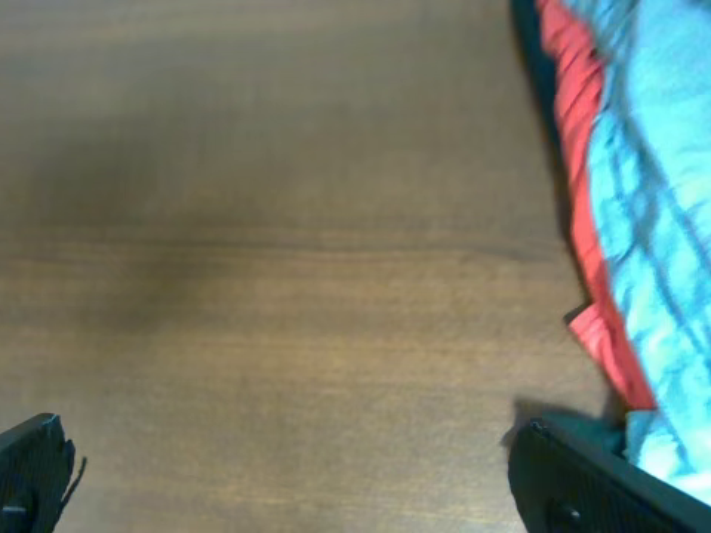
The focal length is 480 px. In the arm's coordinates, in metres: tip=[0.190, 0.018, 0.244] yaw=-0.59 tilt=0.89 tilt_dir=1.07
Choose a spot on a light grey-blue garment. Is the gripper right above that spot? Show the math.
Light grey-blue garment: at (676, 157)
Going straight down, the gripper lands at: (331, 484)
Gap right in the image ≈ 0.250 m
Gap up in the image ≈ 0.206 m
Image right, in the arm's axes = (cos(yaw), sin(yaw)) = (cos(-0.59), sin(-0.59)) = (0.831, -0.556)
Image up, in the arm's axes = (-sin(yaw), cos(yaw)) = (0.556, 0.831)
Move = gap right * image right + gap up * image up = 0.250 * (0.831, -0.556) + 0.206 * (0.556, 0.831) = (0.322, 0.032) m
New position = tip + move = (0.190, 0.018) + (0.322, 0.032) = (0.512, 0.050) m
Distance to move = sqrt(0.322^2 + 0.032^2) = 0.324 m
Lined up (within 0.02 m)? 0.324 >= 0.02, so no
